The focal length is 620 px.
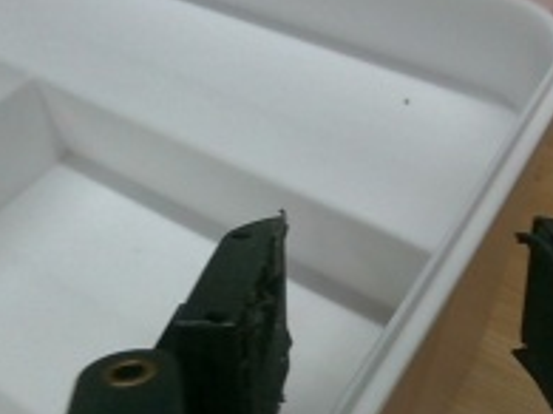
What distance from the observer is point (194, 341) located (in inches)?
2.89

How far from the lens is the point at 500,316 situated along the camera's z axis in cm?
23.2

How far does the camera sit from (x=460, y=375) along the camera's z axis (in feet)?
0.678

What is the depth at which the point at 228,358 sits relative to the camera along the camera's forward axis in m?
0.073

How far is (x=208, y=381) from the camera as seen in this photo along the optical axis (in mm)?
74
